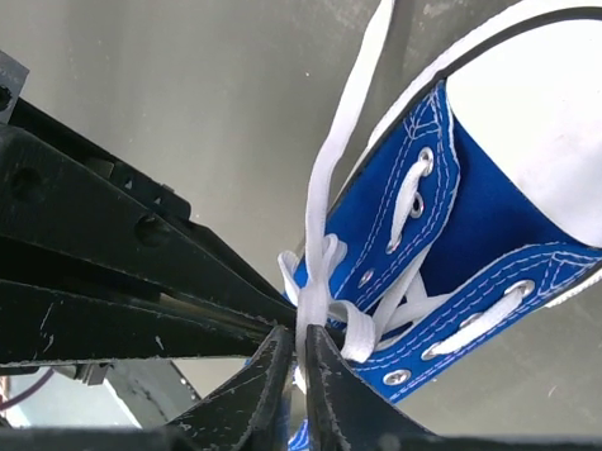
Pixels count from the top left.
**How far off are the gripper fingertips from the shoe seen at (513, 226) in centimeters? Roughly is fine. Reply in plain English.**
Measured at the fingertips, my distance to the shoe seen at (513, 226) is 7cm.

